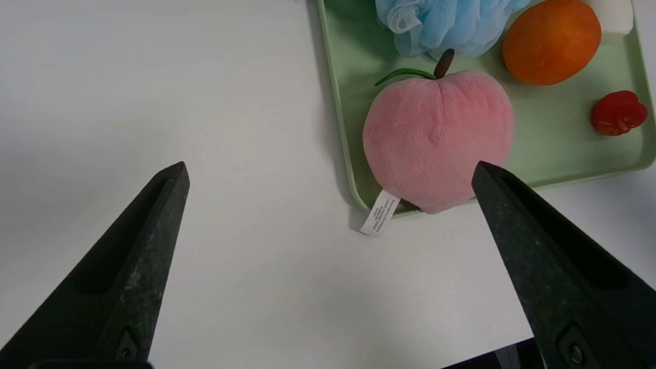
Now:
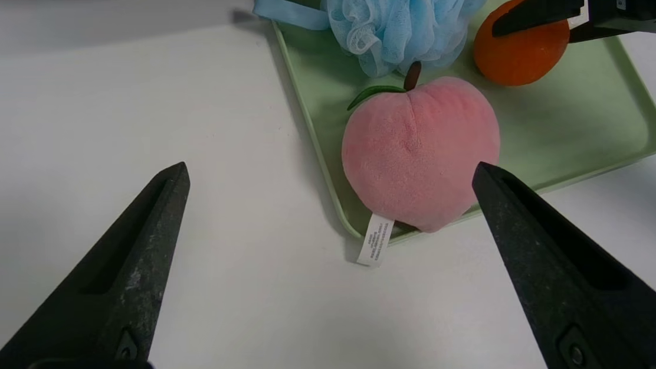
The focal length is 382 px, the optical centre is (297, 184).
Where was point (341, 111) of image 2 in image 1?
[368, 85]
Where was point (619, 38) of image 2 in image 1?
[642, 52]
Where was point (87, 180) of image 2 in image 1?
[116, 118]
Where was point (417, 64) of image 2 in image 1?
[451, 51]
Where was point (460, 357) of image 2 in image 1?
[434, 324]
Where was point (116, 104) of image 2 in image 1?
[149, 44]
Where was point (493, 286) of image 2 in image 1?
[474, 268]
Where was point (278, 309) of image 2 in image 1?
[283, 263]
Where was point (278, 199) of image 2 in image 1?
[296, 162]
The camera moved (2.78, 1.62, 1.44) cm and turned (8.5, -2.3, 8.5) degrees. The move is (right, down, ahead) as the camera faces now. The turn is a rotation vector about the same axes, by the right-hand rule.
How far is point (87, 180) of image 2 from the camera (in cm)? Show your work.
Same point in image 1: (116, 118)
Lens distortion: small
With the camera's turn undone = (116, 118) rotated by (-8.5, 2.3, -8.5) degrees = (133, 201)
Shift in x = 133 - 87 = 46 px
Pixels from centre = 133 - 297 = -164 px
Depth = (focal length * move right - pixels from centre * move ahead) / shift = (382 * 2.78 - (-164) * 1.44) / 46 = (1061.96 - (-236.16)) / 46 = 1298.12 / 46 = 28.2 cm
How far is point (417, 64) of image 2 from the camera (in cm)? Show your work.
Same point in image 1: (451, 51)
Lens distortion: small
With the camera's turn undone = (451, 51) rotated by (-8.5, 2.3, -8.5) degrees = (445, 89)
Shift in x = 445 - 417 = 28 px
Pixels from centre = 445 - 297 = 148 px
Depth = (focal length * move right - pixels from centre * move ahead) / shift = (382 * 2.78 - 148 * 1.44) / 28 = (1061.96 - 213.12) / 28 = 848.84 / 28 = 30.3 cm
